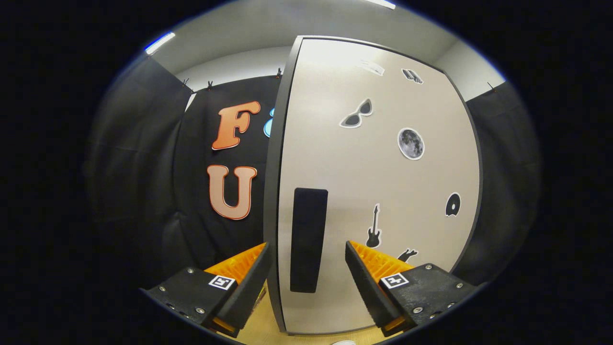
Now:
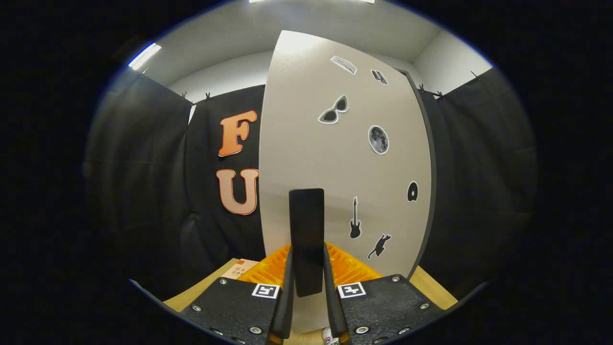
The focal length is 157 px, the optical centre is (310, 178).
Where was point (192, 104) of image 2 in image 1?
[192, 92]
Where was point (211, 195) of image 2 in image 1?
[200, 193]
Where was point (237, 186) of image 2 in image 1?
[230, 185]
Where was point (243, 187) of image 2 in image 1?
[236, 187]
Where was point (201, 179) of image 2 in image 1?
[190, 174]
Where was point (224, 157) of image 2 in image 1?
[218, 151]
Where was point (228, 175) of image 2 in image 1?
[220, 172]
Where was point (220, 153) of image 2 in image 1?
[214, 146]
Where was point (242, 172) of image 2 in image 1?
[236, 170]
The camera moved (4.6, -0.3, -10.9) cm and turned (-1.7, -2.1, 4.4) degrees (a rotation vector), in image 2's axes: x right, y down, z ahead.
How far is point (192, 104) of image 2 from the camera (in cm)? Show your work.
Match in image 1: (192, 92)
Lens distortion: too large to triangulate
Depth ≈ 89.7 cm
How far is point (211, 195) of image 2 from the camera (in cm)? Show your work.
Match in image 1: (200, 193)
Lens distortion: too large to triangulate
Depth ≈ 83.7 cm
